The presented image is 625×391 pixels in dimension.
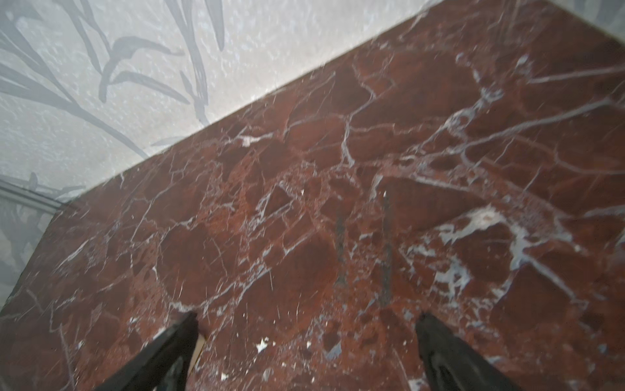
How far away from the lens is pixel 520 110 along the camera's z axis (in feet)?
0.722

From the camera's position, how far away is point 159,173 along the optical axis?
475mm

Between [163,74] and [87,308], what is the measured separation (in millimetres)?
414

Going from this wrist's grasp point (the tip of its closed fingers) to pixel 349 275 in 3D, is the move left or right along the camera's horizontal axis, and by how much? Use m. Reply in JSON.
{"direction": "right", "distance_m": 0.046}

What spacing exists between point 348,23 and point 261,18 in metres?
0.150

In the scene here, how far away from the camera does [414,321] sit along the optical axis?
0.181 meters

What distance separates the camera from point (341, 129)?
12.22 inches

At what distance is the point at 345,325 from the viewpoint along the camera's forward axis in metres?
0.201

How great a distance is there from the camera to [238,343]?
0.770 feet

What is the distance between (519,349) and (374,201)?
0.148m

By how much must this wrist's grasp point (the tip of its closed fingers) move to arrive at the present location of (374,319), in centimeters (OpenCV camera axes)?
(6.3, 5.0, 9.9)

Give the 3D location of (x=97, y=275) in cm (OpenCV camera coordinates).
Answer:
(-37.9, 13.4, 40.3)

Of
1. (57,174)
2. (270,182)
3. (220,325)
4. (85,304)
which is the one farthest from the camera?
(57,174)

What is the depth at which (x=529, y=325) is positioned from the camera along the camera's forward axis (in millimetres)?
153

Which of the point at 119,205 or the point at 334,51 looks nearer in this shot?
the point at 334,51

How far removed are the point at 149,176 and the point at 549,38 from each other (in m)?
0.669

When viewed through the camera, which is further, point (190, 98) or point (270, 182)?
point (190, 98)

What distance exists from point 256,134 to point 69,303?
447 mm

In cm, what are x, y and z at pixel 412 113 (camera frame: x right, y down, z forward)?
(13.4, -9.6, 27.2)

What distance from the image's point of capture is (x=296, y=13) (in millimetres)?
370

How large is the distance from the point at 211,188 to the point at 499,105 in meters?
0.400

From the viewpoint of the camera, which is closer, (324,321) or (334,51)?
(324,321)

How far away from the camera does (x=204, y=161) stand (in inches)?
16.59

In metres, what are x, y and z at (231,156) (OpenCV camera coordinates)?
(-0.129, -0.068, 0.392)

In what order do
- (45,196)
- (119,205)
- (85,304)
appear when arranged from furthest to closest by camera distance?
(45,196)
(119,205)
(85,304)

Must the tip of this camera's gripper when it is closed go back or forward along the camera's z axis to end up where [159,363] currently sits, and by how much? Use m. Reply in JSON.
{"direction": "back", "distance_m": 0.024}

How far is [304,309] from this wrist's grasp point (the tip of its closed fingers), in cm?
13.9
